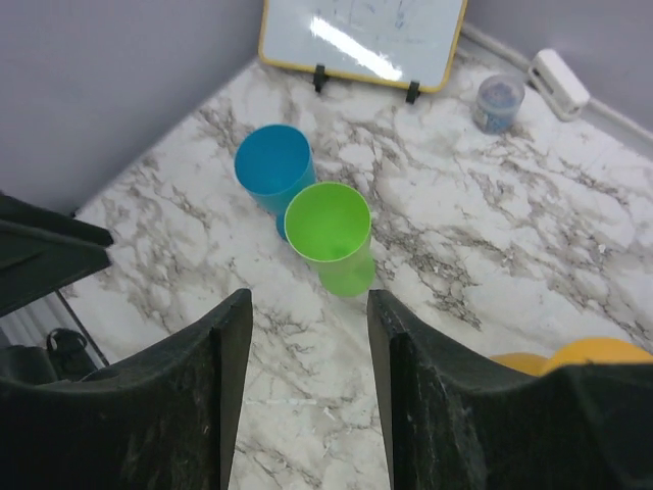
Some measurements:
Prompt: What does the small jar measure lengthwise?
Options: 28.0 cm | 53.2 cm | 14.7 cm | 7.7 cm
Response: 7.7 cm

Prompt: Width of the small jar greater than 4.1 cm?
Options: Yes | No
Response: Yes

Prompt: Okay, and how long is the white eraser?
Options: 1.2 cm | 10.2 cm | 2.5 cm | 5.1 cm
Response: 10.2 cm

